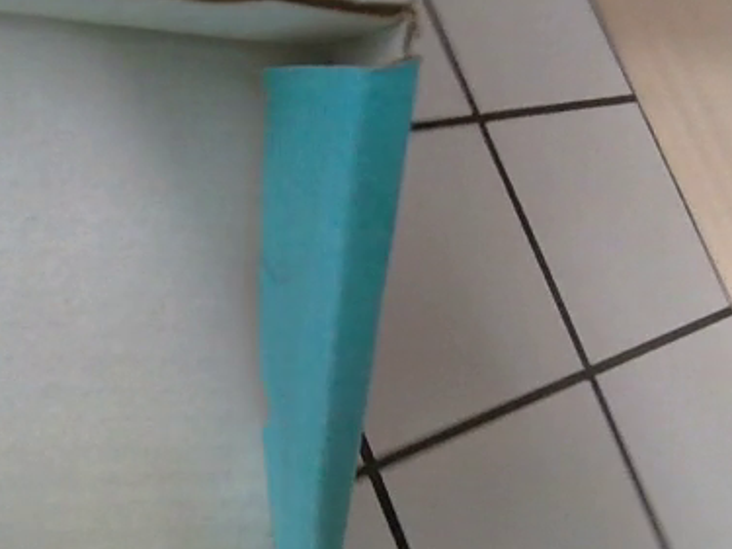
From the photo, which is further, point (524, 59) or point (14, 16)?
point (524, 59)

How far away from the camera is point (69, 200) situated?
19.4cm

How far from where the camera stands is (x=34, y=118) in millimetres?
198

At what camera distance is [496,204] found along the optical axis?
0.282 metres

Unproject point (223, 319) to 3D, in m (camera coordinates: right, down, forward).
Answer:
(-0.037, 0.012, 0.200)

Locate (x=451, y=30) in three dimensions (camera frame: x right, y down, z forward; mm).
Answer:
(31, -91, 304)

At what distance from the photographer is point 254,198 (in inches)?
8.47

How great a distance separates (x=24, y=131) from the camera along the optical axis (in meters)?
0.195

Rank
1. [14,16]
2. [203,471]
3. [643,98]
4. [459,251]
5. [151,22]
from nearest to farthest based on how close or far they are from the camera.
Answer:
[203,471], [14,16], [151,22], [459,251], [643,98]

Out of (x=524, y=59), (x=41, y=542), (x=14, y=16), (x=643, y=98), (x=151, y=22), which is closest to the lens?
(x=41, y=542)

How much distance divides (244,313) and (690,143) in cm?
22.5

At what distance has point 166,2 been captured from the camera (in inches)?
9.20

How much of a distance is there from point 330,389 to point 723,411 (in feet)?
0.904

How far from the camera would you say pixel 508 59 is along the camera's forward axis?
0.316m

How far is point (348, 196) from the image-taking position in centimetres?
7.0

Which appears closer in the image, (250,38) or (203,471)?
(203,471)

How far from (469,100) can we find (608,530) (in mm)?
159

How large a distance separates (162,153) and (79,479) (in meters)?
0.091

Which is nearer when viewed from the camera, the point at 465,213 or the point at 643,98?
the point at 465,213

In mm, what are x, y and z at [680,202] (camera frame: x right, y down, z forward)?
(132, -29, 343)

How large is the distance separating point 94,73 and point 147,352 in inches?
3.22

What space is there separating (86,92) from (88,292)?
0.058 m

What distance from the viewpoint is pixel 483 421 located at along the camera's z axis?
0.243 metres
